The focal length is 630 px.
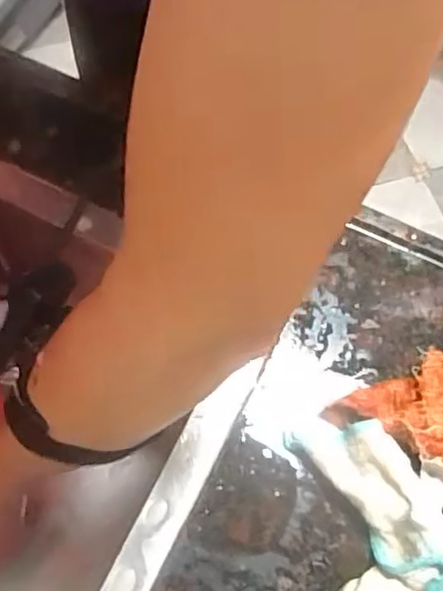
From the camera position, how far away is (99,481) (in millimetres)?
531

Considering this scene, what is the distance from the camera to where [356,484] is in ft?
1.102

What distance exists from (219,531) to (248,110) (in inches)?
8.98

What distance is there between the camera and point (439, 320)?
400 mm

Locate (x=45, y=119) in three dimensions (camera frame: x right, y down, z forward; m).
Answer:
(-0.118, -0.114, 0.429)

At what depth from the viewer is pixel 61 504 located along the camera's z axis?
515 mm

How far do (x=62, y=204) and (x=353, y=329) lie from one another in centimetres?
20.2

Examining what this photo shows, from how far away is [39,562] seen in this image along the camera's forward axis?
0.490 meters

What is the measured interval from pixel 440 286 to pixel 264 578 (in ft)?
0.692

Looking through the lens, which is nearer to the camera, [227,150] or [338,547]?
[227,150]

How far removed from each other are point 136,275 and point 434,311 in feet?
0.783

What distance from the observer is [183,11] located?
185 mm

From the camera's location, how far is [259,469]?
0.348m

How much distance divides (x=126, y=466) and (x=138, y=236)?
36.3cm

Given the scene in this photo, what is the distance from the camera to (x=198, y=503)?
1.105 feet

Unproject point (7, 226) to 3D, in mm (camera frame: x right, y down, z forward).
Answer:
(-155, -47, 452)

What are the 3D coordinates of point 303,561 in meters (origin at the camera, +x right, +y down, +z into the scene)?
(0.043, 0.144, 0.329)

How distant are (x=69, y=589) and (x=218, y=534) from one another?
22.9 cm

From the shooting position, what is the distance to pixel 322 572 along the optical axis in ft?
1.075
